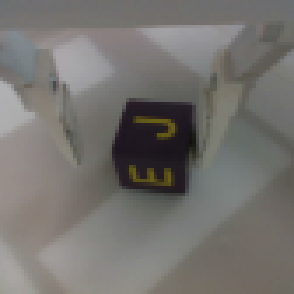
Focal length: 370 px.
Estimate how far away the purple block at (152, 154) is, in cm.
19.6
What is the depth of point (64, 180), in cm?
21.0
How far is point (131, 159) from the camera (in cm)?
18.0
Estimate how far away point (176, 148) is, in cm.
17.8
